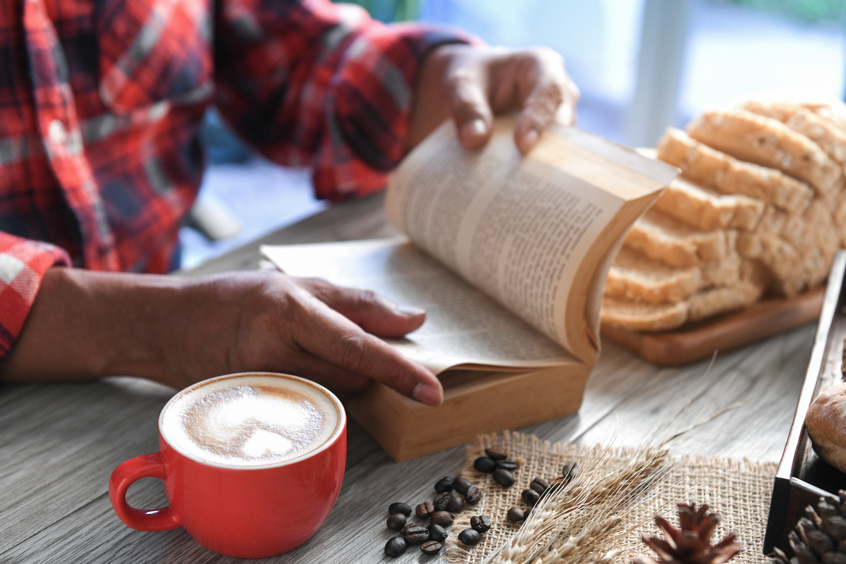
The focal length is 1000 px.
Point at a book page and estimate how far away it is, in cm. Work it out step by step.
Location: (431, 292)
Endpoints: (264, 246), (571, 363)
Span in the image = √((571 - 264)² + (363 - 246)²) = 329 px
True span ≈ 18.5 cm
Depth = focal length · true span / span in the image = 1000 · 18.5 / 329 = 56.2 cm
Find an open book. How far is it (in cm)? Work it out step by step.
Location: (498, 247)
Endpoints: (278, 267), (674, 176)
Span in the image = √((674 - 278)² + (267 - 176)²) = 406 px
True span ≈ 22.1 cm
Depth = focal length · true span / span in the image = 1000 · 22.1 / 406 = 54.4 cm
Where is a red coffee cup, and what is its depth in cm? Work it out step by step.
Location: (233, 486)
Endpoints: (110, 493), (345, 462)
Span in the image = √((345 - 110)² + (493 - 462)²) = 237 px
True span ≈ 9.6 cm
Depth = focal length · true span / span in the image = 1000 · 9.6 / 237 = 40.5 cm
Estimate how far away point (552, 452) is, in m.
0.48
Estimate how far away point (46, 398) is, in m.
0.51
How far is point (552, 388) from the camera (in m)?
0.51
